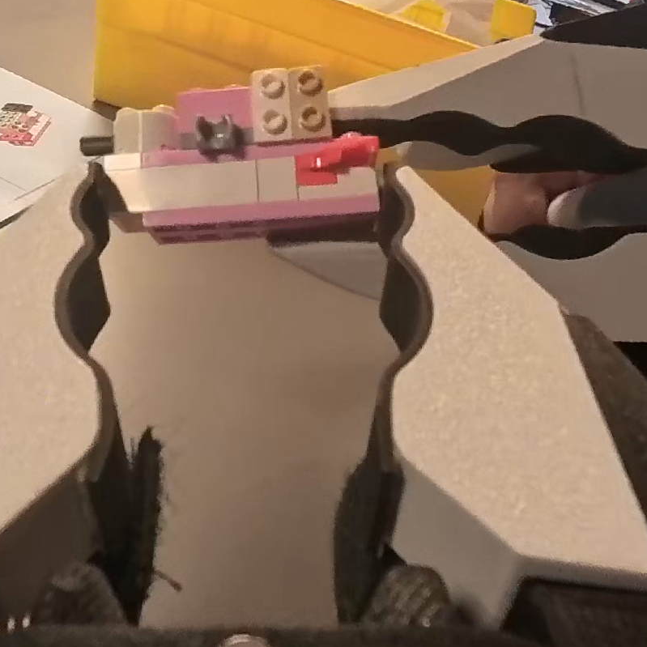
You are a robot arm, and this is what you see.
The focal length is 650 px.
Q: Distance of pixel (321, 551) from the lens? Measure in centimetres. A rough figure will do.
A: 20
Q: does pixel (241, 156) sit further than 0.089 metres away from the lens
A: Yes.
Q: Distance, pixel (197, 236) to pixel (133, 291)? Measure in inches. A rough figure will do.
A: 5
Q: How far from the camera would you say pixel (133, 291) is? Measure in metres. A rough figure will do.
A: 0.25
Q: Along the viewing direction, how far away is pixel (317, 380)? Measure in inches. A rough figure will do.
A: 10
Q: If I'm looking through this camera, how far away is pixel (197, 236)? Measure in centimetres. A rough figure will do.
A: 14
